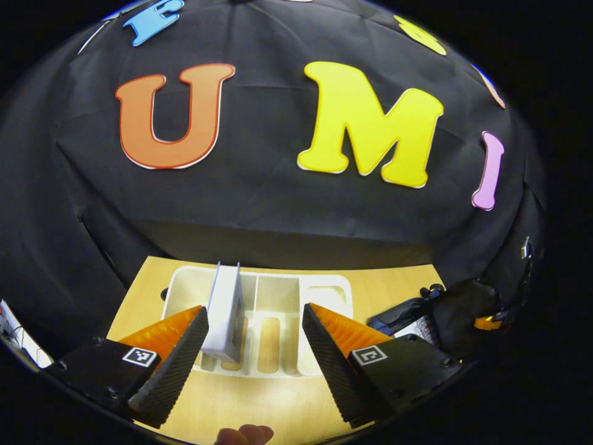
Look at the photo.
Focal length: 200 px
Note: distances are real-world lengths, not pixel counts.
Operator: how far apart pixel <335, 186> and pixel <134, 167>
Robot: I get 0.49 m.
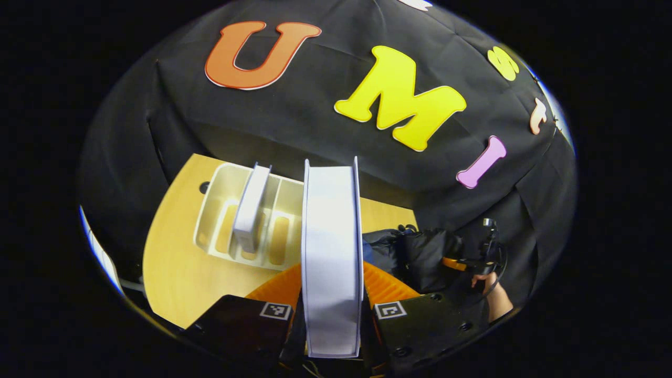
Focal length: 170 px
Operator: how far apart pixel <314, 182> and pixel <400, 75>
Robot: I get 0.43 m.
